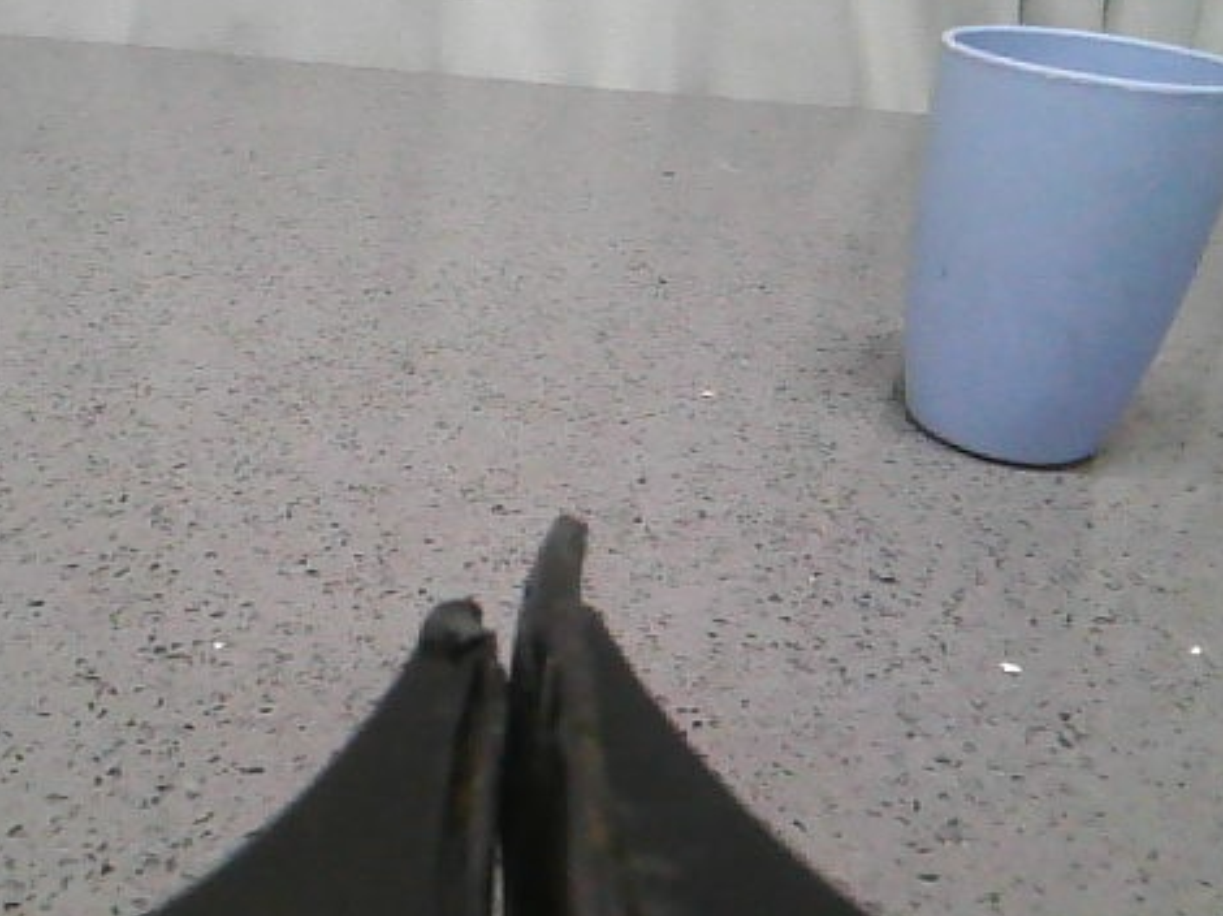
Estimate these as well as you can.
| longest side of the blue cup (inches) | 4.8 |
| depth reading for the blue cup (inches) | 12.4 |
